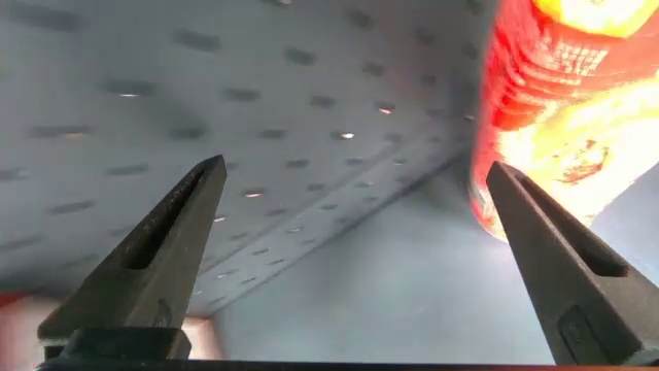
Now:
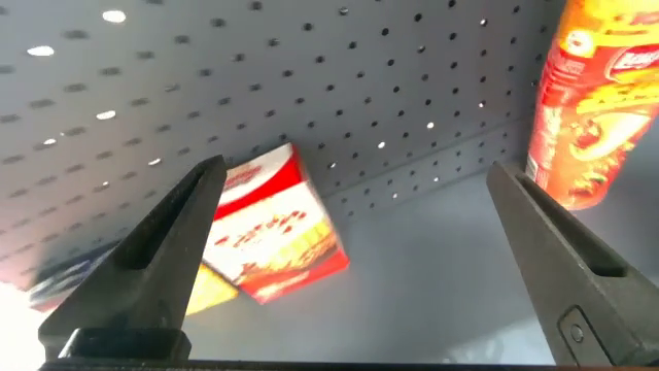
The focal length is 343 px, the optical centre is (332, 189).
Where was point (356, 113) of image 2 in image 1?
[124, 195]
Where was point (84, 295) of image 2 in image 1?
on the gripper
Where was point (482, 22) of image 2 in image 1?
out of view
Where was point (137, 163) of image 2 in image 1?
out of view
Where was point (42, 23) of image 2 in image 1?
out of view
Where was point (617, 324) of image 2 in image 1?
on the gripper
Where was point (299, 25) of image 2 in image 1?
out of view
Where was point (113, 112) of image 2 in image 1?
out of view
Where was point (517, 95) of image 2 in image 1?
[444, 79]
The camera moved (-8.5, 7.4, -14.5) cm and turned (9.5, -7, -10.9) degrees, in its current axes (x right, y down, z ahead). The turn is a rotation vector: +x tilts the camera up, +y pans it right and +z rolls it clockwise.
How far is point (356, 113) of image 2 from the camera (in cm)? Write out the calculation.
Same point in image 1: (124, 195)
Lens distortion: small
Corrected for the turn = (124, 195) rotated by (-9.5, 7, 10.9) degrees = (173, 216)
Shift in x = 173 − 356 = -183 px
Pixels from centre = 173 − 332 = -159 px
Depth = (focal length × move right − pixels from centre × move ahead) ÷ shift = (343 × (-8.5) − (-159) × (-14.5)) ÷ (-183) = (-2915.5 − 2305.5) ÷ (-183) = -5221 ÷ (-183) = 28.5 cm
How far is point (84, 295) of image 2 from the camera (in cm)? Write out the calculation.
Same point in image 1: it moves with the camera, so can't triangulate
Depth ≈ 7.1 cm
